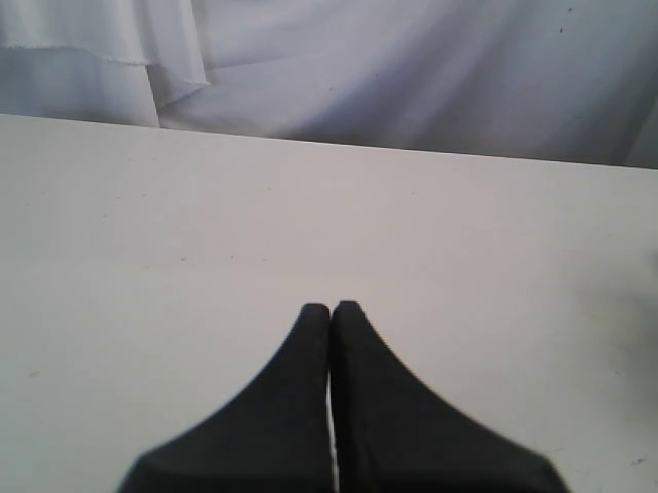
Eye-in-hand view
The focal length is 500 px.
1. farther from camera: the surface at (224, 344) than the surface at (221, 181)? Answer yes or no.
No
2. If I'm looking through this camera, how far away is the surface at (541, 420) in cm?
Looking through the camera, the surface at (541, 420) is about 33.1 centimeters away.
3. How far does the surface at (136, 111) lie from the point of view of this shot in cm?
The camera depth at the surface at (136, 111) is 81.0 centimeters.
